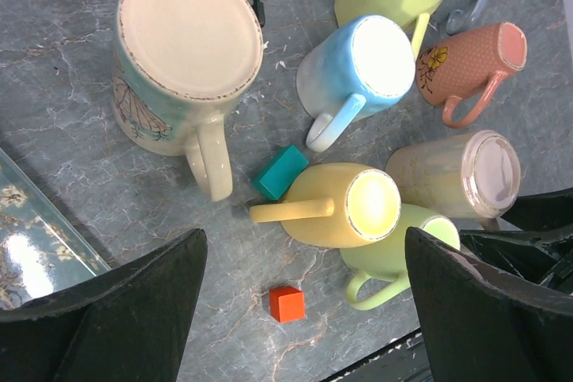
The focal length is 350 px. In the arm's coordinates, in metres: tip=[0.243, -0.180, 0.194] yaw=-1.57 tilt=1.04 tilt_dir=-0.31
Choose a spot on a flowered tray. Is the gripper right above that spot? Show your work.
Flowered tray: pixel (29, 256)
Where the gripper would land: (213, 227)
Error right in the picture ≈ -0.132 m
Error up in the picture ≈ -0.018 m
Picture right, in the arm's axes = (cos(yaw), sin(yaw)) = (cos(-1.57), sin(-1.57)) = (0.001, -1.000)
Picture up, in the arm's axes = (-sin(yaw), cos(yaw)) = (1.000, 0.001)
Move = error right × picture right + error up × picture up = -0.132 × (0.001, -1.000) + (-0.018) × (1.000, 0.001) = (-0.018, 0.132) m
Goal = tip + move = (0.243, -0.180) + (-0.018, 0.132) = (0.225, -0.048) m
Distance to move = √((-0.018)² + 0.132²) = 0.133 m
Lined up (within 0.02 m)? 0.133 ≥ 0.02, so no
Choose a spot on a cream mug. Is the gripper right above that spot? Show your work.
Cream mug: pixel (189, 51)
Where the gripper would land: (213, 227)
Error right in the picture ≈ -0.043 m
Error up in the picture ≈ 0.093 m
Picture right, in the arm's axes = (cos(yaw), sin(yaw)) = (cos(-1.57), sin(-1.57)) = (0.001, -1.000)
Picture up, in the arm's axes = (-sin(yaw), cos(yaw)) = (1.000, 0.001)
Move = error right × picture right + error up × picture up = -0.043 × (0.001, -1.000) + 0.093 × (1.000, 0.001) = (0.093, 0.043) m
Goal = tip + move = (0.243, -0.180) + (0.093, 0.043) = (0.336, -0.137) m
Distance to move = √(0.093² + 0.043²) = 0.102 m
Lined up (within 0.02 m)? 0.102 ≥ 0.02, so no
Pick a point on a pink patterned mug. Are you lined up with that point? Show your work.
Pink patterned mug: pixel (465, 65)
Where the gripper would land: (213, 227)
Error right in the picture ≈ 0.260 m
Error up in the picture ≈ 0.176 m
Picture right, in the arm's axes = (cos(yaw), sin(yaw)) = (cos(-1.57), sin(-1.57)) = (0.001, -1.000)
Picture up, in the arm's axes = (-sin(yaw), cos(yaw)) = (1.000, 0.001)
Move = error right × picture right + error up × picture up = 0.260 × (0.001, -1.000) + 0.176 × (1.000, 0.001) = (0.176, -0.260) m
Goal = tip + move = (0.243, -0.180) + (0.176, -0.260) = (0.419, -0.440) m
Distance to move = √(0.176² + (-0.260)²) = 0.314 m
Lined up (within 0.02 m)? 0.314 ≥ 0.02, so no
